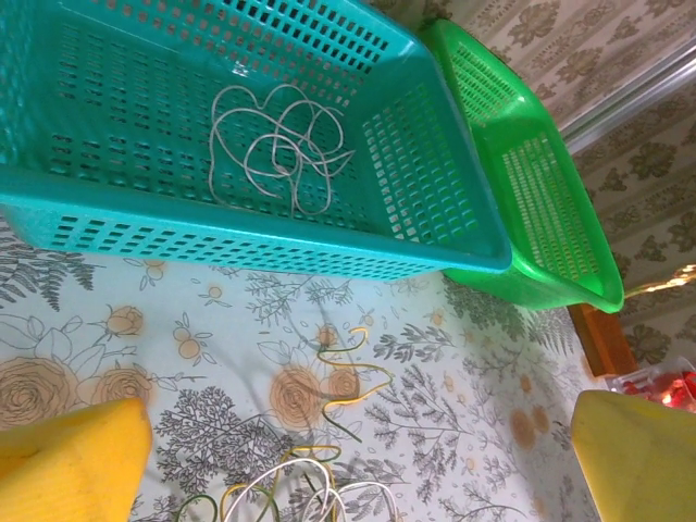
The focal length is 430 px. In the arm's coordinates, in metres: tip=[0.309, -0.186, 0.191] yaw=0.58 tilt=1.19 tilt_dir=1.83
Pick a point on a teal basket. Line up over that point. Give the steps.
Teal basket: at (110, 82)
Spot straight below the gripper: (140, 499)
Gap right in the image ≈ -0.095 m
Gap up in the image ≈ 0.250 m
Image right, in the arm's axes = (cos(yaw), sin(yaw)) = (cos(0.58), sin(0.58)) = (0.836, 0.548)
Image up, in the arm's axes = (-sin(yaw), cos(yaw)) = (-0.548, 0.836)
Move = gap right × image right + gap up × image up = -0.095 × (0.836, 0.548) + 0.250 × (-0.548, 0.836) = (-0.216, 0.157) m
Target = tip + move = (0.309, -0.186) + (-0.216, 0.157) = (0.093, -0.029) m
Distance to move = √((-0.216)² + 0.157²) = 0.267 m
Lined up to begin with (within 0.02 m)? 0.267 ≥ 0.02, so no
